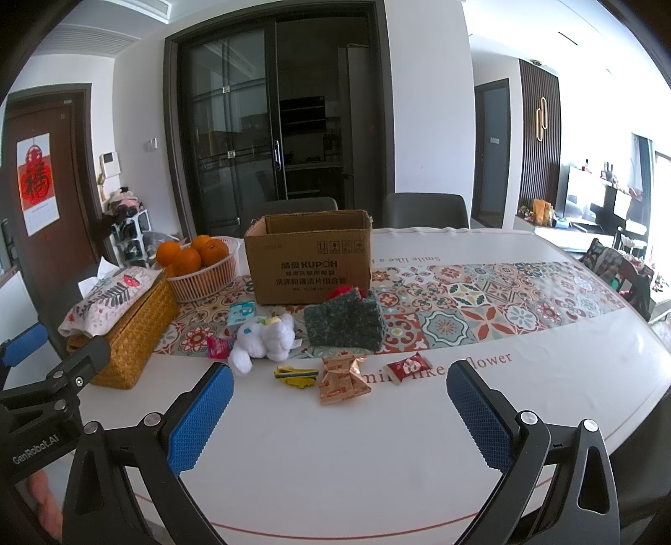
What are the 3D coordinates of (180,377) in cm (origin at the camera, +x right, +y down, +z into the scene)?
(-26.5, 14.7, 35.4)

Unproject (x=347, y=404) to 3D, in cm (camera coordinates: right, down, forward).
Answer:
(1.1, 15.3, 31.7)

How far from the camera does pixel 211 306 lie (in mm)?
530

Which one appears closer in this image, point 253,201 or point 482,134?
point 253,201

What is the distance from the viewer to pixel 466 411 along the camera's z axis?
0.279 ft

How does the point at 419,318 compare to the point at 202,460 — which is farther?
the point at 419,318

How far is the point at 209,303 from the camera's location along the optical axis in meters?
0.541

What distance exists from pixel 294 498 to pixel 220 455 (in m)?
0.108

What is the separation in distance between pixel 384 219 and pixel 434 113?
1.050 metres

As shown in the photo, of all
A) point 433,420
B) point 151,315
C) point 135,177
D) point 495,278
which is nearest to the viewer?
point 433,420

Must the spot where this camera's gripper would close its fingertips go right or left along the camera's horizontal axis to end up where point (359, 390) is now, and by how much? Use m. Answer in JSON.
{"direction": "right", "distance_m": 0.025}

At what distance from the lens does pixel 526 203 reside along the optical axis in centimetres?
232.3

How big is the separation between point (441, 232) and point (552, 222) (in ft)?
7.969

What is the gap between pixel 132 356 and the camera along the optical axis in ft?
1.091

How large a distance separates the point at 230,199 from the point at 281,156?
494 millimetres

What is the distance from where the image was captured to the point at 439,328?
0.433 metres

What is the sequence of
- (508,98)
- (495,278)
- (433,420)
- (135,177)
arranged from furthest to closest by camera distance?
(508,98), (135,177), (495,278), (433,420)

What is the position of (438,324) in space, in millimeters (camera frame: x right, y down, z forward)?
(180, 65, 443)

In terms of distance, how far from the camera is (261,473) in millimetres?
232

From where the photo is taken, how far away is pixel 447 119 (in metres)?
1.333

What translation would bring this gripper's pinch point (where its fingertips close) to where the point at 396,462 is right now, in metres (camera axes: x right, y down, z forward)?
(0.064, 0.161, 0.112)

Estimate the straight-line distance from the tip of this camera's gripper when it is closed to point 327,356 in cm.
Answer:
27.5

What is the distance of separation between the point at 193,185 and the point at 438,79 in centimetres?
189.0

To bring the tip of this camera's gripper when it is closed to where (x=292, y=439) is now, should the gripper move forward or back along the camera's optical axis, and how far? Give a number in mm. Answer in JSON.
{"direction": "forward", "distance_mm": 145}

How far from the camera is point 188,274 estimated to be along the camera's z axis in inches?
19.71

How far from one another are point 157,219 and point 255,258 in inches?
69.72

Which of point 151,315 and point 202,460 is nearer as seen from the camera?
point 202,460
